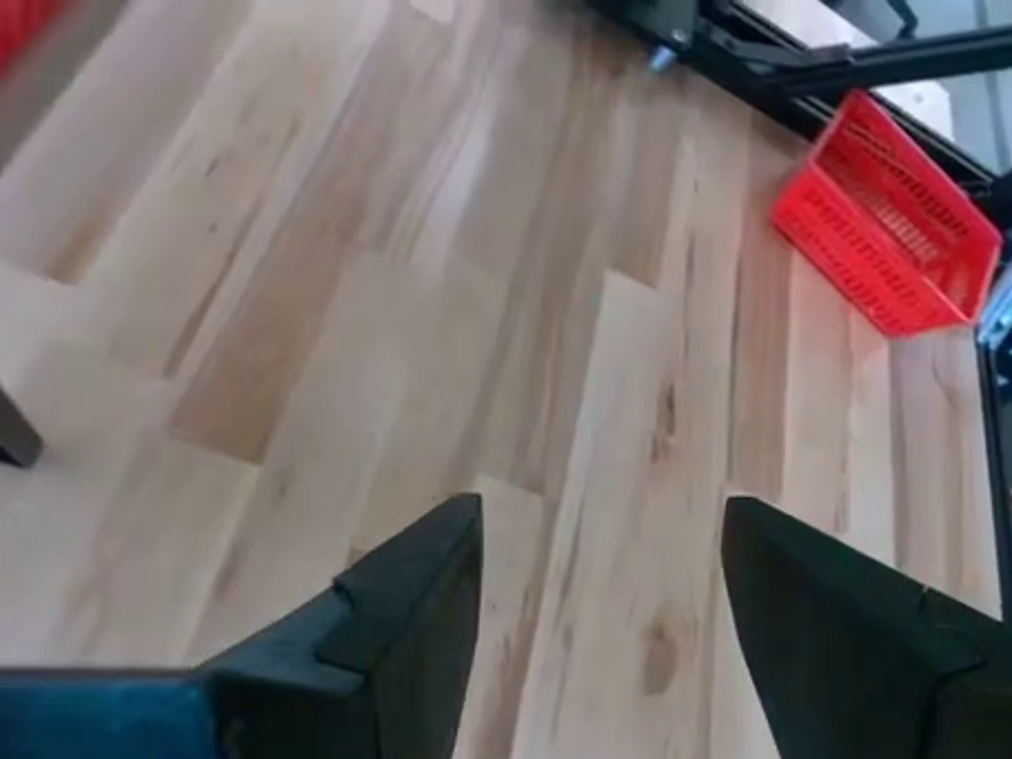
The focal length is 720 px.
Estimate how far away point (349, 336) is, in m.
0.326
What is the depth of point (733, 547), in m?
0.102
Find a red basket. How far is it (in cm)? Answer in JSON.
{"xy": [853, 211], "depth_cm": 45.7}
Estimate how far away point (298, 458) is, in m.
0.297
